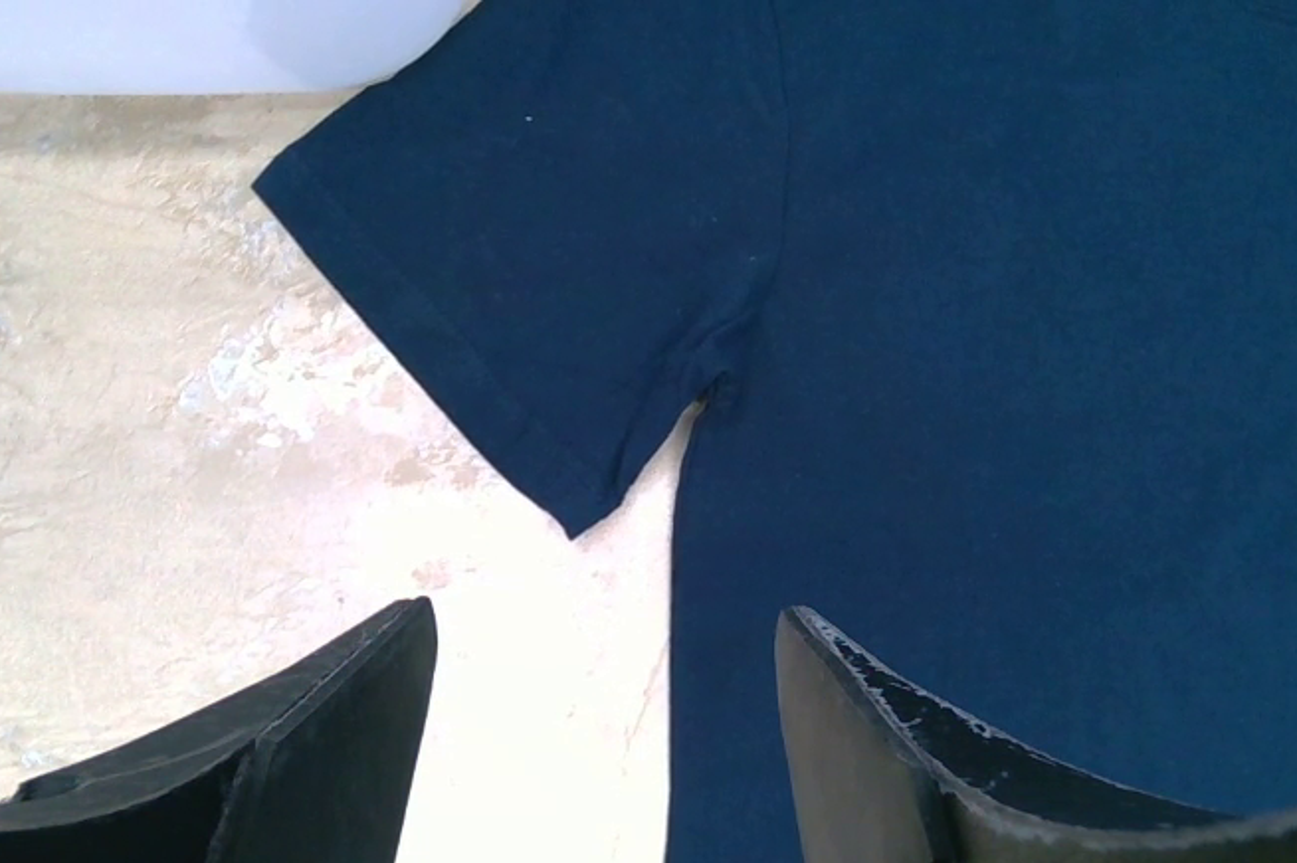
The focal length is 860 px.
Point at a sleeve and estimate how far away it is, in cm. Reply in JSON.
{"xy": [527, 198], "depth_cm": 30.7}
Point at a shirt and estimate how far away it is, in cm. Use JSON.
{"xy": [1034, 252], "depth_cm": 30.7}
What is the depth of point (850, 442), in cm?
30.4
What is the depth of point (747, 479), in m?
0.30
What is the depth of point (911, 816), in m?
0.07
